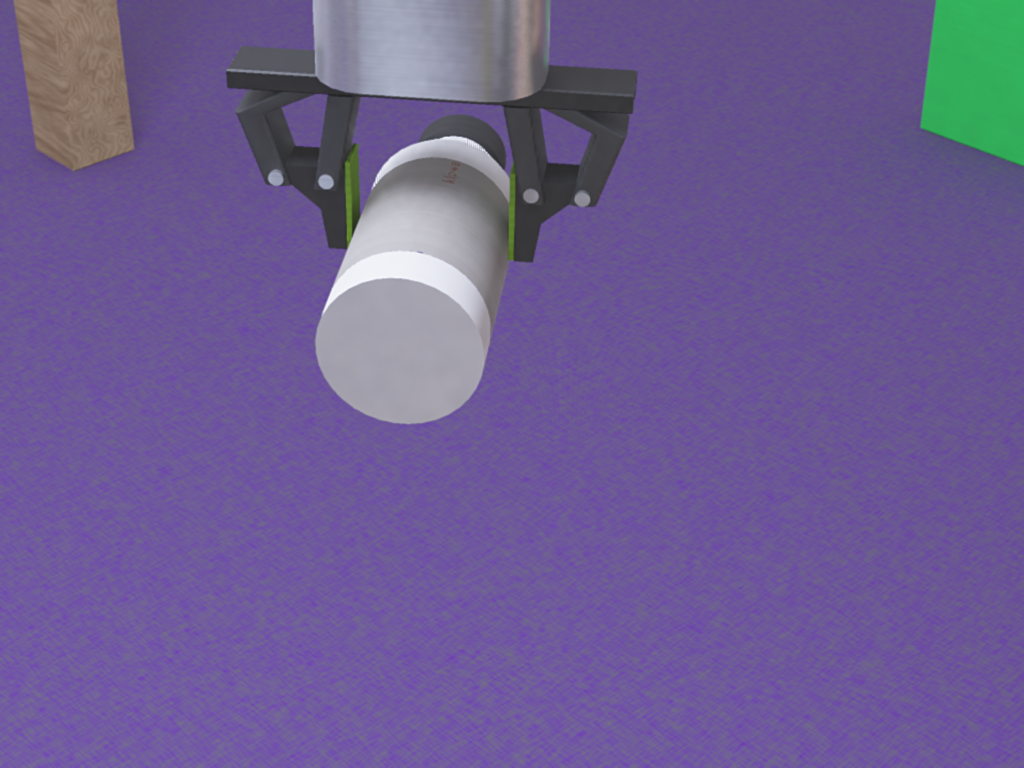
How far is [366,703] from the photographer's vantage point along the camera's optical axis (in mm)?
1915

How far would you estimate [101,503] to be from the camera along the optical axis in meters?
2.209

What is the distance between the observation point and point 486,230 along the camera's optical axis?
0.544 m

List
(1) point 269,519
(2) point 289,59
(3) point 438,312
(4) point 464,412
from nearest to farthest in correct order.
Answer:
(3) point 438,312, (2) point 289,59, (1) point 269,519, (4) point 464,412

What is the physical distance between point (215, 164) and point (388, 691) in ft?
4.235

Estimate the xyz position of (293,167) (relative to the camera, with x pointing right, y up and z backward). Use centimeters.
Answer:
(-6.4, 6.4, -55.1)

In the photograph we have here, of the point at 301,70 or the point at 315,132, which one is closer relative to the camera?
the point at 301,70

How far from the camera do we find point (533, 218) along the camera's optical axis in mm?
551

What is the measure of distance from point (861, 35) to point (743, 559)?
160.4 cm

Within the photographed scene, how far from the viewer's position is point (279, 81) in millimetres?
534

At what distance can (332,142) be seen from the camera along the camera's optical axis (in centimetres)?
54.2

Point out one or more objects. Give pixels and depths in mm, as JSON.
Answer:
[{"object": "bottle", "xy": [421, 277], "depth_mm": 504}]

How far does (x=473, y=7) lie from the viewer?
19.82 inches

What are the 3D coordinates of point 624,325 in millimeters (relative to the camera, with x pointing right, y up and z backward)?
(154, 80, -2553)

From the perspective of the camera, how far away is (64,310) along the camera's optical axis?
2.592 metres

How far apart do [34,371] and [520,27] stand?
2050 mm

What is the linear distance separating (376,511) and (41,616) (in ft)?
1.315

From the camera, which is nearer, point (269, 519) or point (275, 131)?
point (275, 131)
